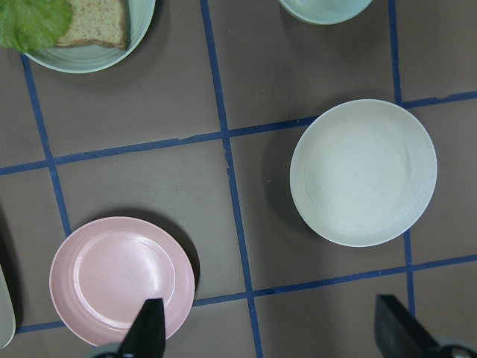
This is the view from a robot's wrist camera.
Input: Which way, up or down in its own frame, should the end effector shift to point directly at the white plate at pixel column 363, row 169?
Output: up
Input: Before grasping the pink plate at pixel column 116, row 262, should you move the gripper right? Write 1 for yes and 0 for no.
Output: 0
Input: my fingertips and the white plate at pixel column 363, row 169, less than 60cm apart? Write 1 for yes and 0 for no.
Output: 1
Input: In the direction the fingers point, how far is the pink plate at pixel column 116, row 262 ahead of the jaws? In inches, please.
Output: 13.0in
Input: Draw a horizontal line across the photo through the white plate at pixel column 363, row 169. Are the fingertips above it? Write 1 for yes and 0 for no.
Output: 0
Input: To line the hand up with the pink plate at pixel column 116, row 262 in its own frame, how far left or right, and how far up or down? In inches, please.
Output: left: 7.7in / down: 3.9in
